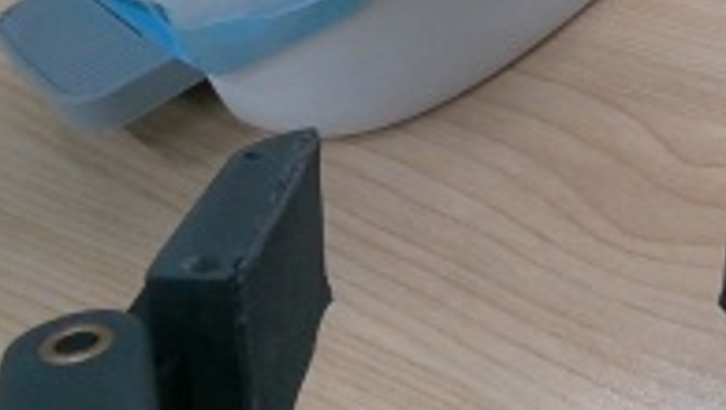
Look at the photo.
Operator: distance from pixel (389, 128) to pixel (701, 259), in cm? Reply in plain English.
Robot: The Euclidean distance from pixel (389, 128) to pixel (701, 259) measures 9 cm.
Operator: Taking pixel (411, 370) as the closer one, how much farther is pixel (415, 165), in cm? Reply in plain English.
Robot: Pixel (415, 165) is more remote from the camera than pixel (411, 370) by 4 cm.
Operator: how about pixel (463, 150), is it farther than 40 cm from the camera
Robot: Nope.
